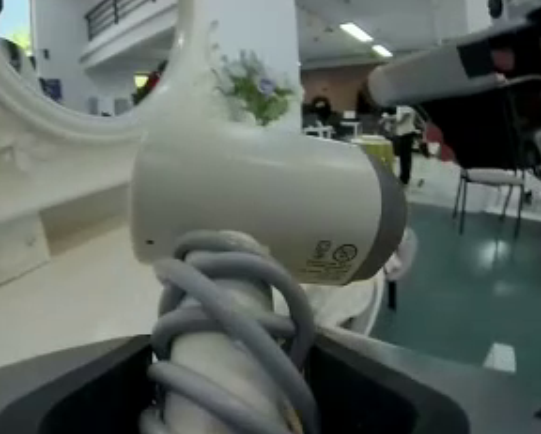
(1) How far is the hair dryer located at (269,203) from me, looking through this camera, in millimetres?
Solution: Measured from the camera, the hair dryer located at (269,203) is 96 mm away.
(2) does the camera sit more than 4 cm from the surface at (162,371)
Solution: Yep.
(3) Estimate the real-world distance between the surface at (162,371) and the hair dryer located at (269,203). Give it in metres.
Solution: As the crow flies, the surface at (162,371) to the hair dryer located at (269,203) is 0.06 m.
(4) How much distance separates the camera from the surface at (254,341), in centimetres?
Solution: The camera sees the surface at (254,341) at a depth of 7 cm.
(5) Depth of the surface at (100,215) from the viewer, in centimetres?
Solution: Seen from the camera, the surface at (100,215) lies at a depth of 46 cm.
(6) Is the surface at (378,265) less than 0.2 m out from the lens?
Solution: Yep.
